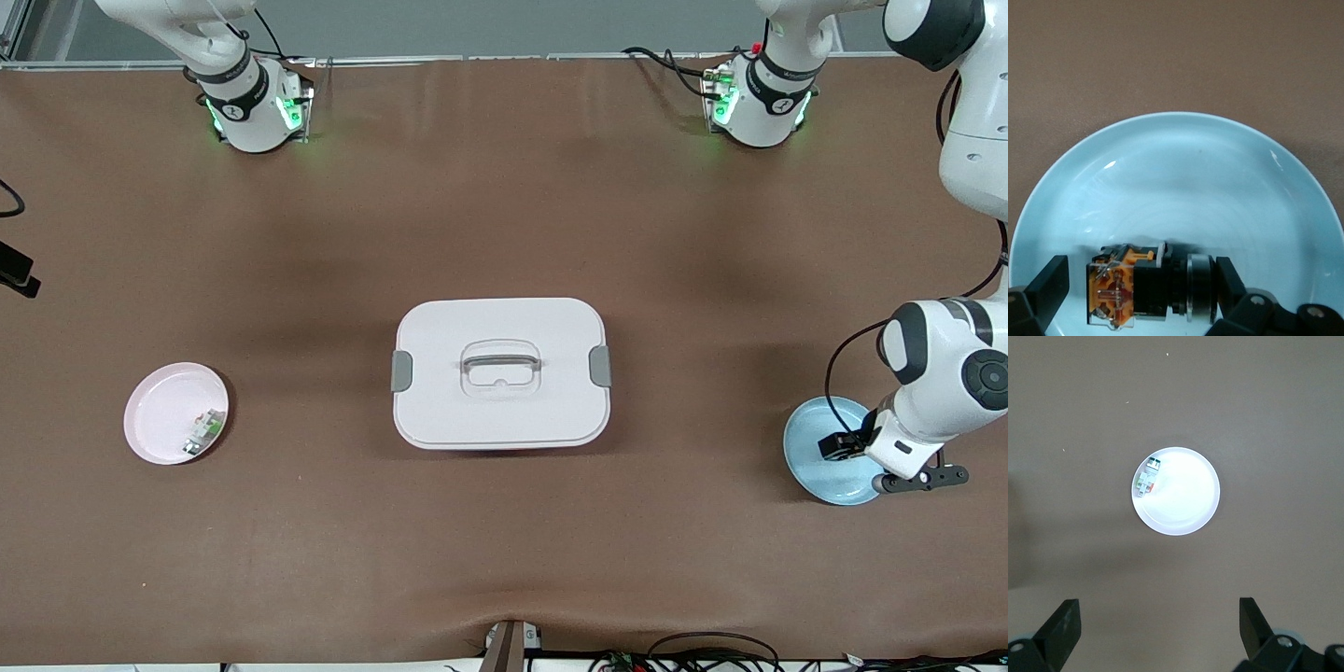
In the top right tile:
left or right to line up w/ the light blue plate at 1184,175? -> right
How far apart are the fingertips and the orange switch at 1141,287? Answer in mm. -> approximately 32 mm
